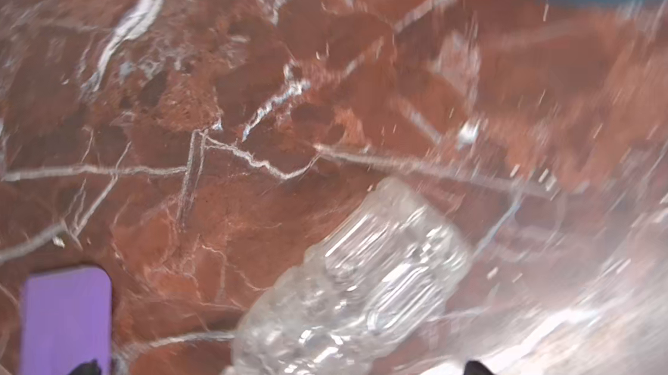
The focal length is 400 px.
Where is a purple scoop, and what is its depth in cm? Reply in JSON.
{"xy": [65, 303], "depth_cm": 26.5}
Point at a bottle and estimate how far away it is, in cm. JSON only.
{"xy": [379, 275], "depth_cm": 18.6}
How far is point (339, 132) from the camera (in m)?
0.25
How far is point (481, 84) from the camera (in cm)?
23.7
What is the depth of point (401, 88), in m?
0.24
